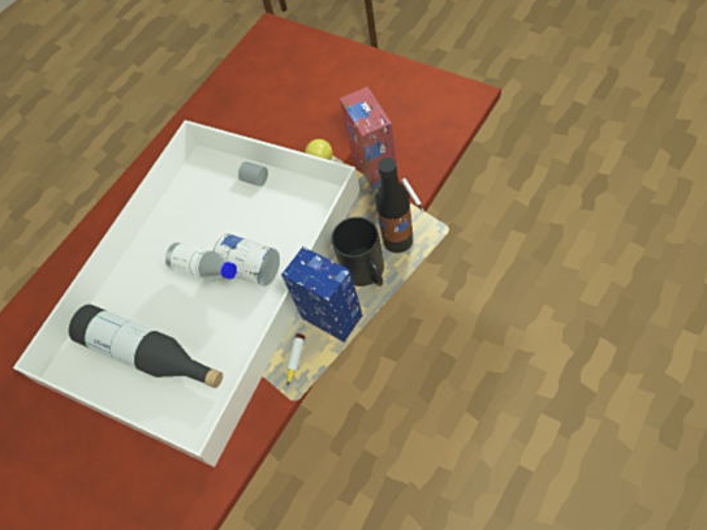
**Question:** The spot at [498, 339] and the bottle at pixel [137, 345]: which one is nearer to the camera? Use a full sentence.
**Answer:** Of the spot at [498, 339] and the bottle at pixel [137, 345], the camera is closer to the bottle at pixel [137, 345].

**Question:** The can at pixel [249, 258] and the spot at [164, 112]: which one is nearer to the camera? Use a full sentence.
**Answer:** Of the can at pixel [249, 258] and the spot at [164, 112], the camera is closer to the can at pixel [249, 258].

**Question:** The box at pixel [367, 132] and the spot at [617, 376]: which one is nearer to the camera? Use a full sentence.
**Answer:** Of the box at pixel [367, 132] and the spot at [617, 376], the camera is closer to the box at pixel [367, 132].

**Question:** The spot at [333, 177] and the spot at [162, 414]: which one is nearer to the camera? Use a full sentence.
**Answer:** Of the spot at [333, 177] and the spot at [162, 414], the camera is closer to the spot at [162, 414].

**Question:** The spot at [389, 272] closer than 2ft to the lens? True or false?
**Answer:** False.

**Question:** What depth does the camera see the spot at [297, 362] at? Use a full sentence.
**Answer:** The spot at [297, 362] is at a depth of 3.8ft.

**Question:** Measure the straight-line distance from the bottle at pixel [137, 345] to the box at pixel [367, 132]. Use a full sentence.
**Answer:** The straight-line distance between the bottle at pixel [137, 345] and the box at pixel [367, 132] is 1.8ft.

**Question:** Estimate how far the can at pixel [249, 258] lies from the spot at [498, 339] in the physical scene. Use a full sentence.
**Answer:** A straight line from the spot at [498, 339] to the can at pixel [249, 258] would be 3.7ft long.

